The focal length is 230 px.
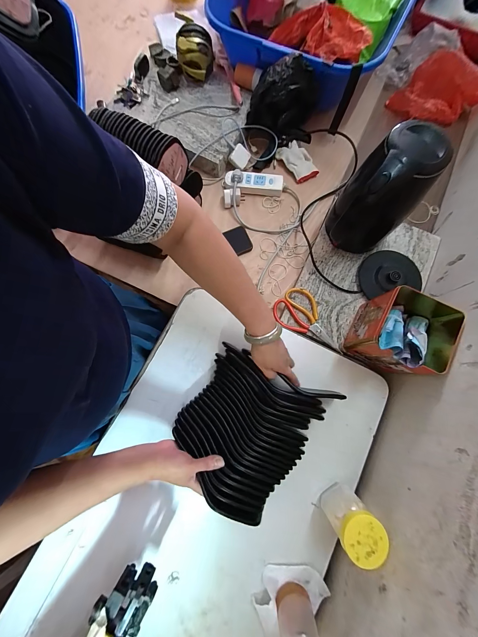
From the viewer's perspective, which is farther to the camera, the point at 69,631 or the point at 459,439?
the point at 69,631

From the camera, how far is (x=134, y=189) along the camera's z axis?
0.222m

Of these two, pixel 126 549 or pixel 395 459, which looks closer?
pixel 395 459

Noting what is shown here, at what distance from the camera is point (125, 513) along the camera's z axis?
54.3cm

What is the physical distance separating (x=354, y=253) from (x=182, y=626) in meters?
0.878

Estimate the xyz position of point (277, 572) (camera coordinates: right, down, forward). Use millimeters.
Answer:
(74, 488, 442)

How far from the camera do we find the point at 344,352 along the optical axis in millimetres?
561

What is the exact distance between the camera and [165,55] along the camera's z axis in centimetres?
68.4

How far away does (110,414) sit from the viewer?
450 millimetres

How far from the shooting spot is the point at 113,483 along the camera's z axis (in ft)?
1.137

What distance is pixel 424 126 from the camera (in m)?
0.396

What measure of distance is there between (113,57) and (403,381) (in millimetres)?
1449

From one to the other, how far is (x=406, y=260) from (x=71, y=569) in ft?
3.331

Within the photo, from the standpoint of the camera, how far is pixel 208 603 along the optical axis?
0.444 meters

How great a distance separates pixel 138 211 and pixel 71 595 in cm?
73.3

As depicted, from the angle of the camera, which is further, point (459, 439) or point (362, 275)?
point (362, 275)

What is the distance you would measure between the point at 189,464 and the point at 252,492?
0.122 metres

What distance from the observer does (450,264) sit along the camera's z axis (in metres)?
0.547

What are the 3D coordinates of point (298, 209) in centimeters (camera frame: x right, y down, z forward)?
(17.5, -32.0, 67.7)

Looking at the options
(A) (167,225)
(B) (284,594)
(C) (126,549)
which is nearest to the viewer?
(A) (167,225)

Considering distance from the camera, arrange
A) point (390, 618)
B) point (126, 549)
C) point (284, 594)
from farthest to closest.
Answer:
point (126, 549) → point (284, 594) → point (390, 618)

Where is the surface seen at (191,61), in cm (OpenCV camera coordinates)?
(-13.3, -71.2, 63.9)

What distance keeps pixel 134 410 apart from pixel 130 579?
0.858 feet
